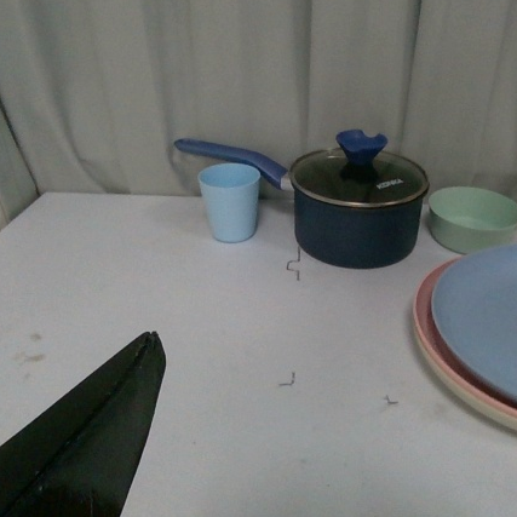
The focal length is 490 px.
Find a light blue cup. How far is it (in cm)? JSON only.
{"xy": [229, 213], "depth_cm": 59.7}
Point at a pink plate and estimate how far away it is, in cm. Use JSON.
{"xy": [493, 405], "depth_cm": 36.5}
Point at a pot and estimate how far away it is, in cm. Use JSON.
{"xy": [367, 223], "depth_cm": 53.8}
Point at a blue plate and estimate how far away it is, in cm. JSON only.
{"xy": [506, 302], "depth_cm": 50.1}
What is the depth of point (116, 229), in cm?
65.0
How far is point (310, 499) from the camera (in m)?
0.333
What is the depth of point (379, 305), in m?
0.518
